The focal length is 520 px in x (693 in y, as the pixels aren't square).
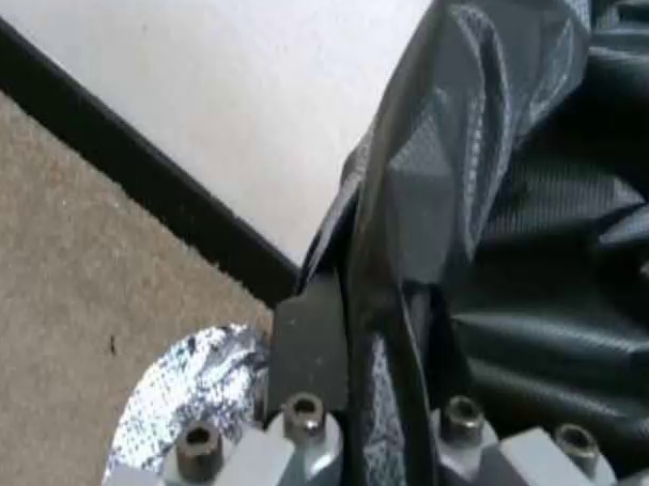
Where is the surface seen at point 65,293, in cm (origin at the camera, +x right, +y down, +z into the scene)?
(-22.1, 3.2, 43.7)

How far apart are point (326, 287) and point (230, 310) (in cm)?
43.1

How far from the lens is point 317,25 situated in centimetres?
44.9

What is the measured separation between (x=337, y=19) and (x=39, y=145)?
0.30m

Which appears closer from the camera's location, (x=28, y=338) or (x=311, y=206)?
(x=28, y=338)

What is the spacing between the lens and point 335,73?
0.47 meters

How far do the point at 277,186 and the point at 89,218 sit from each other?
18.2 cm

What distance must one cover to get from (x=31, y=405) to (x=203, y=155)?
0.771ft

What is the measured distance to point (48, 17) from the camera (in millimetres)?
470

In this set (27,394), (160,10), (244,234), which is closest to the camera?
(27,394)

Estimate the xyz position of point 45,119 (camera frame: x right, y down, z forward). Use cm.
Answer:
(-27.4, -9.1, 51.0)

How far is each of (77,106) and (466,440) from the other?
501 millimetres

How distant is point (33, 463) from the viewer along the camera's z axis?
35.5cm

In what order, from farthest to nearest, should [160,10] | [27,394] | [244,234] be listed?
1. [244,234]
2. [160,10]
3. [27,394]

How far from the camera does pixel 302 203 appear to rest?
53.6cm

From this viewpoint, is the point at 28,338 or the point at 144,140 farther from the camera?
the point at 144,140

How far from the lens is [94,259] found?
18.61 inches

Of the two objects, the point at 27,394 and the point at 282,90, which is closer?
the point at 27,394

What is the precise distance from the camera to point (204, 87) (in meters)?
0.49

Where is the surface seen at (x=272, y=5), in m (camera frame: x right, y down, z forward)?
(-0.044, -0.147, 0.445)

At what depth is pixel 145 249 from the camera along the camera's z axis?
51.7 cm

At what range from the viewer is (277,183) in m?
0.53

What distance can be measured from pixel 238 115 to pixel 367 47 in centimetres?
12.8
